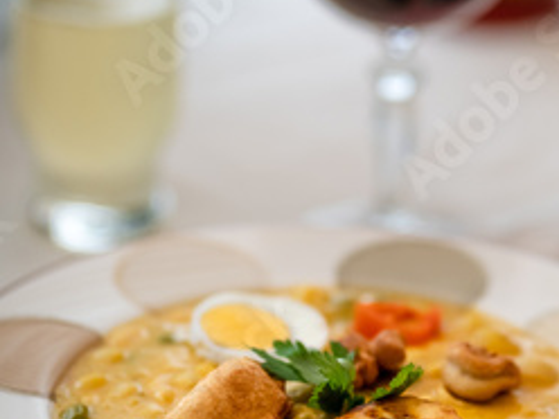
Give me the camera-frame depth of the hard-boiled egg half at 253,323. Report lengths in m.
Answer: About 0.717 m.
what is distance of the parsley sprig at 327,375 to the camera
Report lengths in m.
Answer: About 0.673 m.
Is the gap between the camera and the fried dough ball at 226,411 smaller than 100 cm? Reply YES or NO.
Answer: YES.
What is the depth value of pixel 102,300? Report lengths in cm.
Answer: About 73.5 cm.
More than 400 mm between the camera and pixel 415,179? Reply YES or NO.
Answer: YES.
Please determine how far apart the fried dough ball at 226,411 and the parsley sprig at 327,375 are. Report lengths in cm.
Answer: About 3.3 cm.
